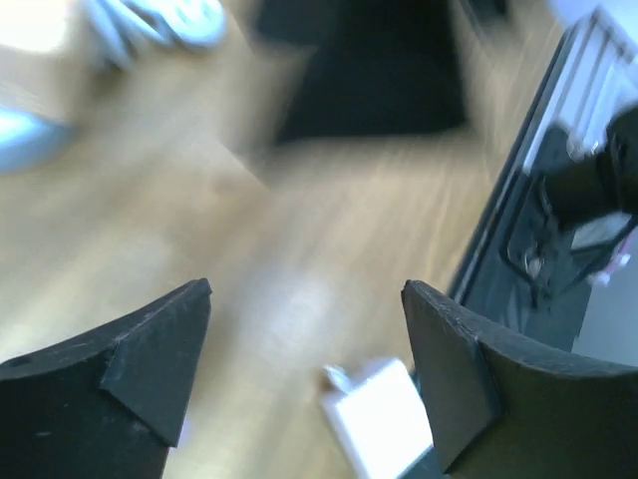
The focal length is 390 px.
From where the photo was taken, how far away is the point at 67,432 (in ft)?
0.225

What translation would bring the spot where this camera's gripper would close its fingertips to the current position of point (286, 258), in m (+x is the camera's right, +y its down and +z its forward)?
(-0.018, -0.007, 0.114)

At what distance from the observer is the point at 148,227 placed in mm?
231

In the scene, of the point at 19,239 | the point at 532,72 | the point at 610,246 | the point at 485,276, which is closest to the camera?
the point at 19,239

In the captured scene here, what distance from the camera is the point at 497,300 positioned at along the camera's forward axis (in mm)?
333

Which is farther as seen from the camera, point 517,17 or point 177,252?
point 517,17

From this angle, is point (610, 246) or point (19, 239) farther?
point (610, 246)

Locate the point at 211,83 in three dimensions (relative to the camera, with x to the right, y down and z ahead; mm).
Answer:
(-77, -112, 270)

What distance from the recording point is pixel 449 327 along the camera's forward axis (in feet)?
0.338

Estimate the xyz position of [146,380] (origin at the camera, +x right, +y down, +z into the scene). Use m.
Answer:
(-0.045, 0.035, 0.099)

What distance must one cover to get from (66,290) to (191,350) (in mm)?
118

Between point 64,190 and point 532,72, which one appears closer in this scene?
point 64,190

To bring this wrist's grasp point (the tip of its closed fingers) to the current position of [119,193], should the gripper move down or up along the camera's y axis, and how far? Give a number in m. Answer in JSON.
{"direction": "up", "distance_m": 0.047}

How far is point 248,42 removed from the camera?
29.1 cm

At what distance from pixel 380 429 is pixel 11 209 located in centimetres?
24.2

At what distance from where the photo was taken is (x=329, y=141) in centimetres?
30.0

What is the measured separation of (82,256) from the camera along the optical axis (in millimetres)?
213

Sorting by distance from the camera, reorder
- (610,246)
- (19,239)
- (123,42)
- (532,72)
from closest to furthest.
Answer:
(19,239) → (123,42) → (610,246) → (532,72)

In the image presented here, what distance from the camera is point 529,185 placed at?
381 millimetres

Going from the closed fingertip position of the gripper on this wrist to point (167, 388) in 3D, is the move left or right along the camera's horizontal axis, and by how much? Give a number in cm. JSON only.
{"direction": "left", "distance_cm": 3.9}

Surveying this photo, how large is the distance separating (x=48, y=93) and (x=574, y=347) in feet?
1.487

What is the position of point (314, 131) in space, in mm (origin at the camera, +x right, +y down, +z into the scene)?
(-6, -86, 297)

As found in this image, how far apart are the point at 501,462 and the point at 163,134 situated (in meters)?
0.247

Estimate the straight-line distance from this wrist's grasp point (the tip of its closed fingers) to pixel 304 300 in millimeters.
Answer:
114

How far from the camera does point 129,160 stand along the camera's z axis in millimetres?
235

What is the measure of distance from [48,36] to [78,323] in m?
0.173

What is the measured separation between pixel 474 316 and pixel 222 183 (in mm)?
195
